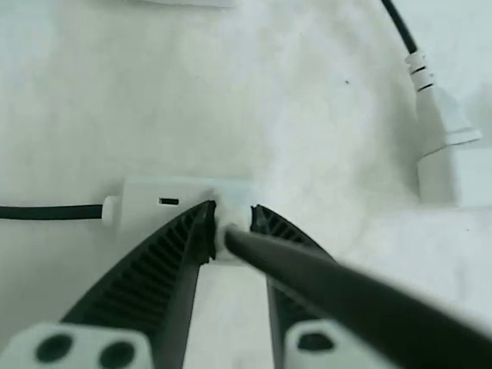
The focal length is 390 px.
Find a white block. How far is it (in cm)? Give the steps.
Pixel: (474, 178)
Endpoints: (467, 144), (467, 206)
Apparent size = 206 - 144 = 62 px
True size ≈ 2.1 cm
Distance = focal length × true size / apparent size = 390 × 2.1 / 62 = 13.2 cm
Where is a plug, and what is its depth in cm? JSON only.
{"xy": [235, 212], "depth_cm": 13.0}
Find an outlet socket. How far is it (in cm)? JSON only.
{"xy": [151, 199], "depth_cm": 13.7}
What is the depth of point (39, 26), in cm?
16.0
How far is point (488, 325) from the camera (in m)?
0.151
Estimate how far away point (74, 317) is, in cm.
8.2
